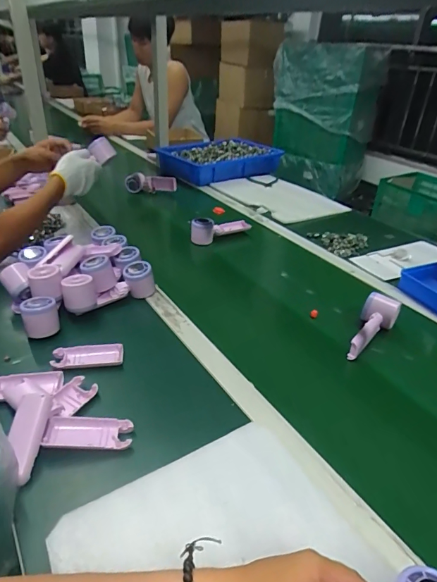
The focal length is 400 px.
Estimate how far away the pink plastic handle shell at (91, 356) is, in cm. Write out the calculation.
Edges: (49, 361), (123, 356)
Actual size ≈ 11.7 cm
Size in the image = √((123 − 49)² + (361 − 356)²) = 74 px
Depth = focal length × actual size ÷ size in the image = 400 × 11.7 ÷ 74 = 63.2 cm
